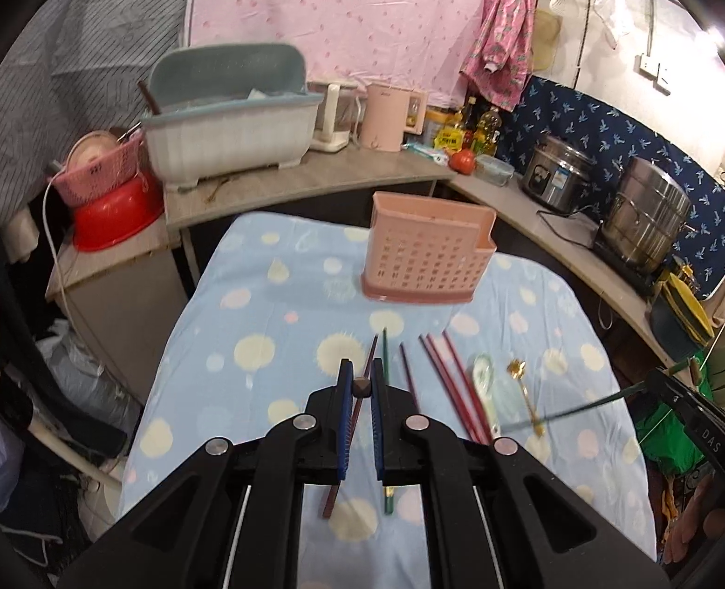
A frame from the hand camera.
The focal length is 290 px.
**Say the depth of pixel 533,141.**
That's 1030 mm.

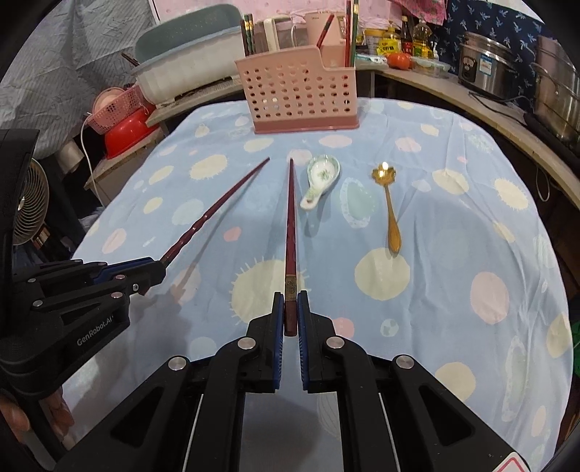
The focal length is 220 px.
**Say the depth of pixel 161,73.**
That's 438 mm.

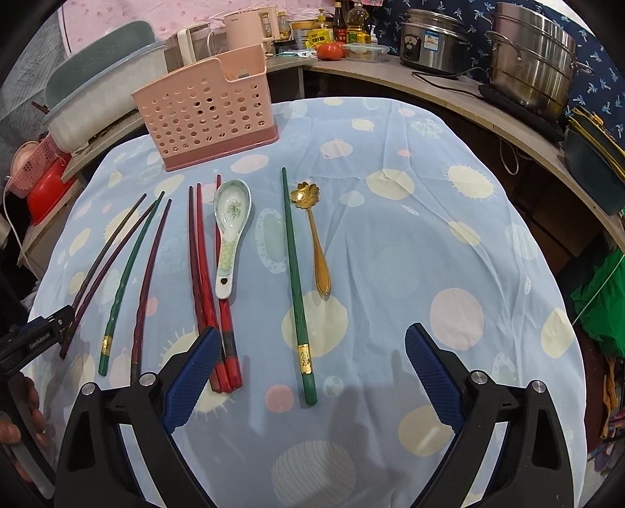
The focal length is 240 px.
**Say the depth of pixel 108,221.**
That's 255 mm.

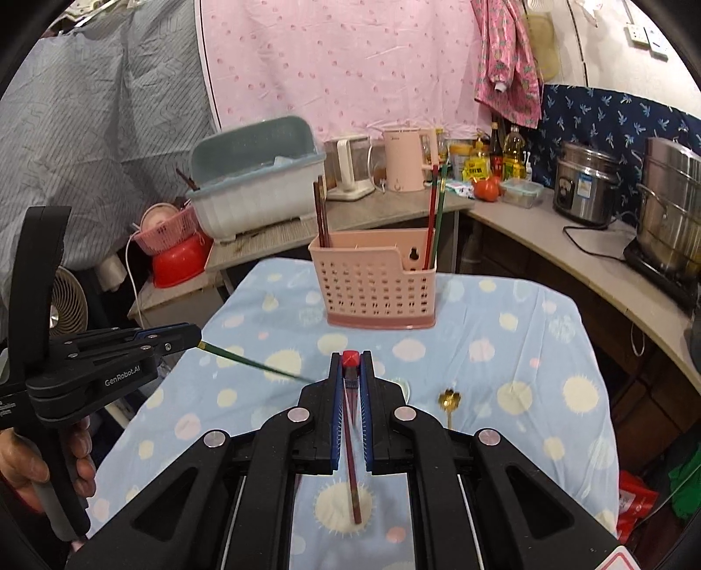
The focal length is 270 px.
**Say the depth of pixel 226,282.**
That's 703 mm.

